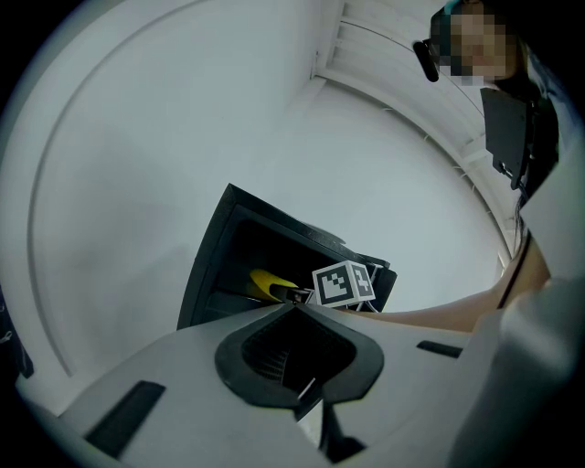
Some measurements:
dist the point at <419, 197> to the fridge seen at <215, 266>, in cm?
About 160 centimeters.
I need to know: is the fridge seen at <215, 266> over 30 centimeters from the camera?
No.
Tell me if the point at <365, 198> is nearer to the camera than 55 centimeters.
No.
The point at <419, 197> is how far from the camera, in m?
Roughly 1.01 meters from the viewpoint.
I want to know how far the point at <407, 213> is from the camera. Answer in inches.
Roughly 39 inches.
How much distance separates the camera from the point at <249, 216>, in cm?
18 centimeters or so.
